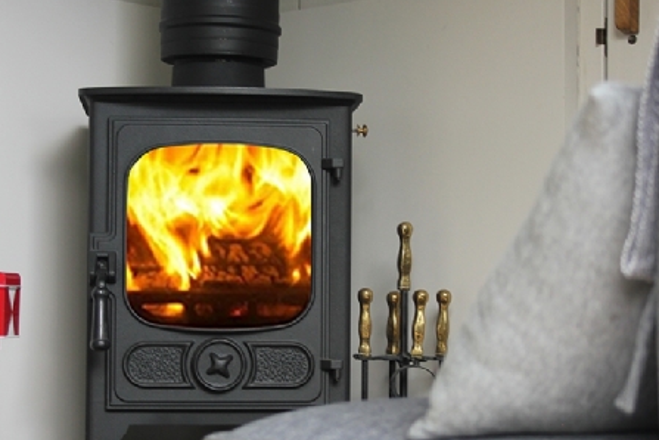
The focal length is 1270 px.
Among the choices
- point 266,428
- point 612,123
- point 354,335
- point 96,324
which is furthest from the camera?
point 354,335

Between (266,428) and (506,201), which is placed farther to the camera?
(506,201)

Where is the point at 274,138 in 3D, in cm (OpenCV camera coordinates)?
(-11, -16, 254)

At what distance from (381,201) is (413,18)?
1.43ft

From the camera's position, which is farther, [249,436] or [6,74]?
[6,74]

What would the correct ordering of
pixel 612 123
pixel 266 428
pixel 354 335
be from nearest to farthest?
pixel 612 123, pixel 266 428, pixel 354 335

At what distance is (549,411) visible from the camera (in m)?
0.97

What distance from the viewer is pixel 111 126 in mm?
2528

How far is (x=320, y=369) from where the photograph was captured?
2.52m

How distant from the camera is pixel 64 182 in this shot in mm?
2947

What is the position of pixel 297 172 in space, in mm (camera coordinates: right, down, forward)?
(-66, -97, 2570)

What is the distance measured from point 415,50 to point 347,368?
2.75 ft

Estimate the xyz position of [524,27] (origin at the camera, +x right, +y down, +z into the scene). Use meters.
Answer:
(0.43, -0.42, 2.80)

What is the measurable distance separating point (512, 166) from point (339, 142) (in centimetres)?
46

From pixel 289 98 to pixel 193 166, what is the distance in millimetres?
240

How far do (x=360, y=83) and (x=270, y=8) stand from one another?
1.30 feet

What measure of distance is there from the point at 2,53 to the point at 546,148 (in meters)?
1.23

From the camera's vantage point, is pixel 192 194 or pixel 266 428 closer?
pixel 266 428

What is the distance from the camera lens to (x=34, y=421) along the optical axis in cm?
287

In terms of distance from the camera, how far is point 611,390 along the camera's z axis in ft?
3.18

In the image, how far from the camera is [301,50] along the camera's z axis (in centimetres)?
317

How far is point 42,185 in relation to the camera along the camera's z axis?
2.92m

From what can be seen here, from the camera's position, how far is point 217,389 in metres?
2.50
